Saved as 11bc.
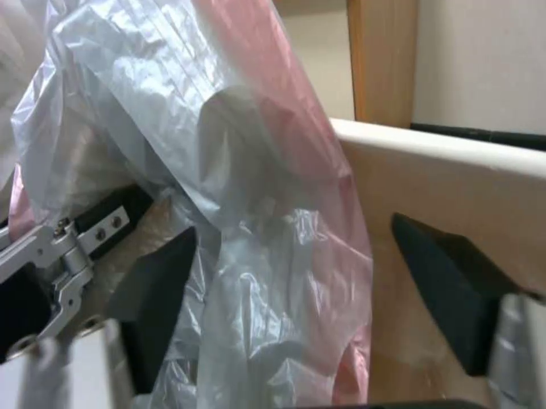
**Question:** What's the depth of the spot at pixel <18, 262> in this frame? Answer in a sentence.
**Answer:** That's 131 millimetres.

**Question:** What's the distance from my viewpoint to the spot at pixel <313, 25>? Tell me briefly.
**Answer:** 274 millimetres from the camera.

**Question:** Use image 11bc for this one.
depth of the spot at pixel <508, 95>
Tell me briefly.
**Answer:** 544 millimetres, roughly.

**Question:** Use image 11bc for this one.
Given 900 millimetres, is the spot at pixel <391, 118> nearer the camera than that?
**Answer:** Yes.

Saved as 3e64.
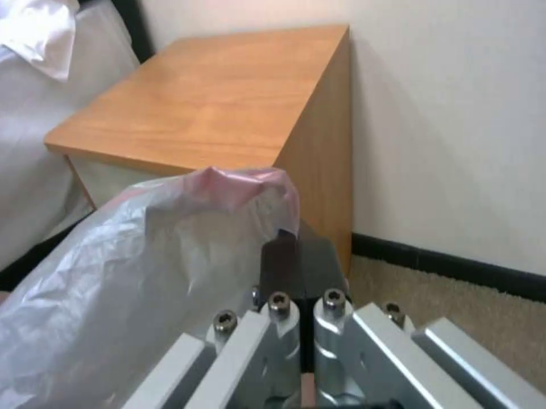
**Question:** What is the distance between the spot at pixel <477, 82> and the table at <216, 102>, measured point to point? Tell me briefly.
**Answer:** Around 422 millimetres, point to point.

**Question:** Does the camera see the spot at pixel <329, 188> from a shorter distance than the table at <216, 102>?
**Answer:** No.

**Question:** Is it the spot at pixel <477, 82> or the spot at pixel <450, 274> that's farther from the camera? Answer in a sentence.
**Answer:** The spot at pixel <450, 274>, it's more distant.

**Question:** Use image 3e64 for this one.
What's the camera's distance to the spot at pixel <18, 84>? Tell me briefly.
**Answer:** 448 millimetres, roughly.

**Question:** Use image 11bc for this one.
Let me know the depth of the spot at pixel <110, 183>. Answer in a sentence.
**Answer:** The depth is 163 millimetres.

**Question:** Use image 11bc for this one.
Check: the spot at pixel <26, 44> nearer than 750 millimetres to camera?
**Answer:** Yes.

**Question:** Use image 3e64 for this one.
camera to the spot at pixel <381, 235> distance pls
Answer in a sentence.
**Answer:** It's 696 millimetres away.

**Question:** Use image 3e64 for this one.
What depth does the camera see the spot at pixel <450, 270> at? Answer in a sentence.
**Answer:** That's 609 millimetres.

